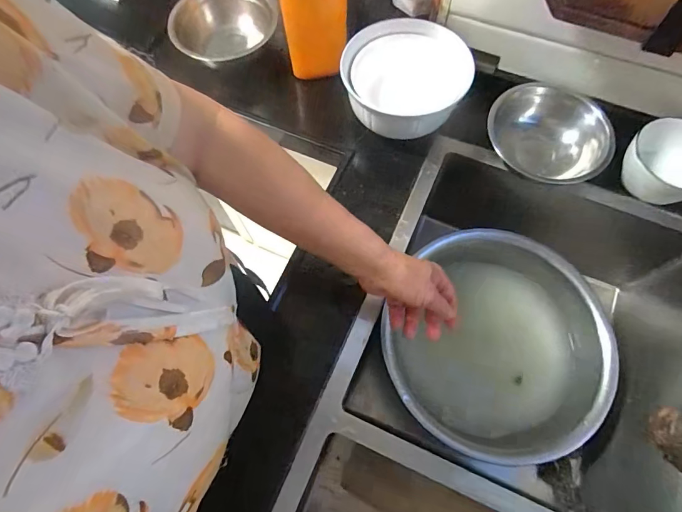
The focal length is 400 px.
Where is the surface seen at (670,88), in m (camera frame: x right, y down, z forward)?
(0.430, -0.218, 0.520)

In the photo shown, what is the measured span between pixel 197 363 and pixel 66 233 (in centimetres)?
11.8

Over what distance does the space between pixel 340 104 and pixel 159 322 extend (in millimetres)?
526

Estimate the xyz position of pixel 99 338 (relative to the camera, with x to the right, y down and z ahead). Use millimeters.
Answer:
(-144, 49, 238)

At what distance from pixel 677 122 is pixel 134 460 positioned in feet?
2.286

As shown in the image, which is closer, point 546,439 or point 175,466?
point 175,466

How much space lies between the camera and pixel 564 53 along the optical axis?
536 millimetres

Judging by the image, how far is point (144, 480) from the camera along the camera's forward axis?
0.755 ft

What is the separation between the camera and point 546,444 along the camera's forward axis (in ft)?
1.787

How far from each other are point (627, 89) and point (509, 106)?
152 mm

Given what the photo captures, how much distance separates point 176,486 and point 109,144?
220 millimetres

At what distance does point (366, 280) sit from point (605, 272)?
0.517 metres

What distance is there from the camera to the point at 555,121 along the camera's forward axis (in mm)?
581

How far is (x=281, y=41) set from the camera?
66.7 centimetres

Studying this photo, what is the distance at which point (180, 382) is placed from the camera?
0.266 m

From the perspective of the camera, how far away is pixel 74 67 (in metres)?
0.237

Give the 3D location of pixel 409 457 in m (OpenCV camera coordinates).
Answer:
(0.076, 0.225, 0.444)

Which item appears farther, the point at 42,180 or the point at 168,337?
the point at 168,337

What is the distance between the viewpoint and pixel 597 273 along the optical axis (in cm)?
71.2

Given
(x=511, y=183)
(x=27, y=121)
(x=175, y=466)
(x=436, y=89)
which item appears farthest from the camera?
(x=511, y=183)

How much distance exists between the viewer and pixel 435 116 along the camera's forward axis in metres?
0.517

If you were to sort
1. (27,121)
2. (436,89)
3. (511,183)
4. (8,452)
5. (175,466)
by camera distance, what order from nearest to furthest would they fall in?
(8,452), (27,121), (175,466), (436,89), (511,183)

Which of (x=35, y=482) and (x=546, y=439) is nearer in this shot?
(x=35, y=482)
